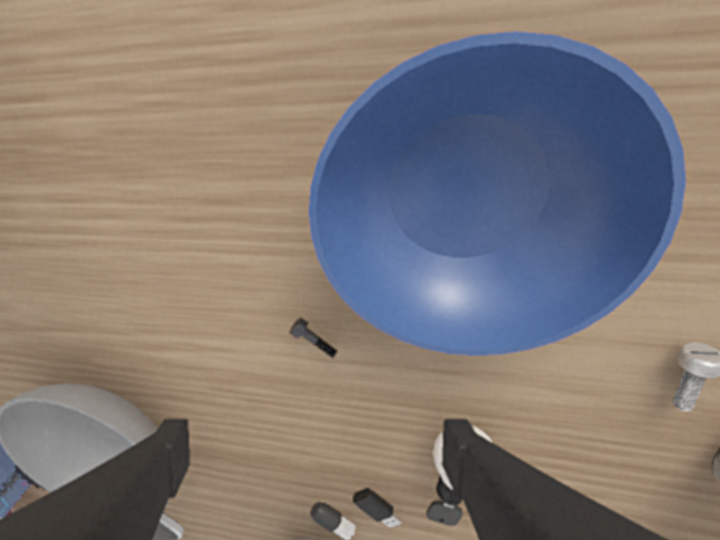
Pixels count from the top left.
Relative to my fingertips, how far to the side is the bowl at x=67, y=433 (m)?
Left: 0.208 m
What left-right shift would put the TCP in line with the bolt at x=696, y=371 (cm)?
Right: 17.1 cm
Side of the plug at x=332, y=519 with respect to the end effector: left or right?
Right
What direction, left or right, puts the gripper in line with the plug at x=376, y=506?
Right
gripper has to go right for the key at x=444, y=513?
Yes
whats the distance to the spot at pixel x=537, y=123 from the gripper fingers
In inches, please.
5.6 in
